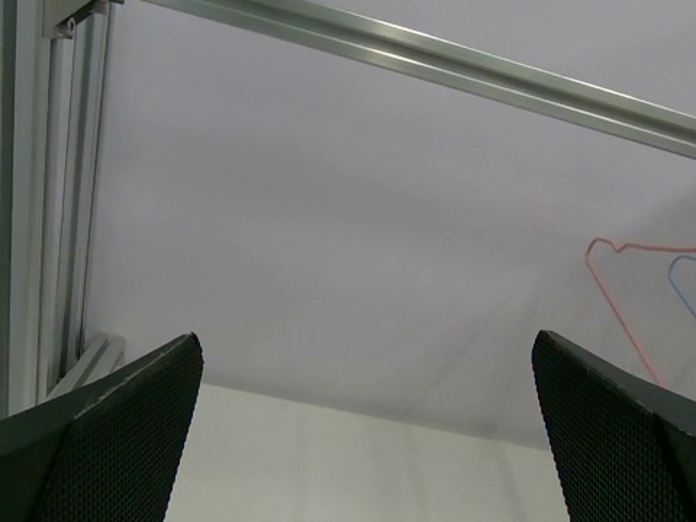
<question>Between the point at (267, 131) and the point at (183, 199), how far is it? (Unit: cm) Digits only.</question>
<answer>14.0</answer>
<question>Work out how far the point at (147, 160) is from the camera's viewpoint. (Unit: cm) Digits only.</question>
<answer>71.0</answer>
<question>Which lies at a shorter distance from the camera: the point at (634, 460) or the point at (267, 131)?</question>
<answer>point at (634, 460)</answer>
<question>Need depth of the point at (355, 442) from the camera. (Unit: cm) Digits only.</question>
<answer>76.9</answer>
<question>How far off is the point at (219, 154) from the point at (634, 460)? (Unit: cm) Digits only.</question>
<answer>67.2</answer>
